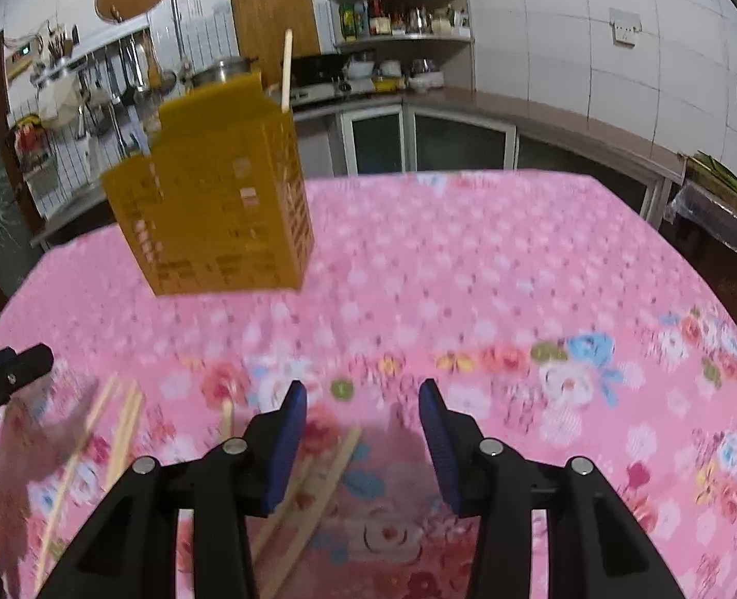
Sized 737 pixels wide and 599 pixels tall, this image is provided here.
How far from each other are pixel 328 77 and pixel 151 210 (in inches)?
49.79

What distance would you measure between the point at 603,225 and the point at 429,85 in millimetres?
1492

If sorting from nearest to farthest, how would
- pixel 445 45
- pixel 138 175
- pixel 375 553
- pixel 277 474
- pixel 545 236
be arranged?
pixel 277 474
pixel 375 553
pixel 138 175
pixel 545 236
pixel 445 45

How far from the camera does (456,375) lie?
0.173 m

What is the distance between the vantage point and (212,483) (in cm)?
5.9

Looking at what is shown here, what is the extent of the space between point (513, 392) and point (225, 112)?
294 mm

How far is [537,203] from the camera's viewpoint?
0.327m

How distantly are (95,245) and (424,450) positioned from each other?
21.55 inches

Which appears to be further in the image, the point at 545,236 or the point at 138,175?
the point at 545,236

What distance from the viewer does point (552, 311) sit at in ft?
0.662

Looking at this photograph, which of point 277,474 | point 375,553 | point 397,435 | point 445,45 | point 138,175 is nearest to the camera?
point 277,474

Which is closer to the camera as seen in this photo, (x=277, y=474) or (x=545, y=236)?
(x=277, y=474)

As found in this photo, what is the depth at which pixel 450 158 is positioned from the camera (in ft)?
3.819

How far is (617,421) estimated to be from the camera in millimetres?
132

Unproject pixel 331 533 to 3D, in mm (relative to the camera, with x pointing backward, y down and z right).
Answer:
(-113, 105, -16)

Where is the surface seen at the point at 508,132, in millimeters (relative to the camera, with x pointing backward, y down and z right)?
(-850, -539, 454)

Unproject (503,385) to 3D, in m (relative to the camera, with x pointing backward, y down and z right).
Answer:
(-0.164, 0.048, 0.077)

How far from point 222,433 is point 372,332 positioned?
0.111m

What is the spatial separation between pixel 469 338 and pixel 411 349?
0.037 metres

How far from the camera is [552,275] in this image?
9.14 inches

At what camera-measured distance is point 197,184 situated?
182mm

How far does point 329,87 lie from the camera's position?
1.028m

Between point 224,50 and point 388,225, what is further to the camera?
point 224,50
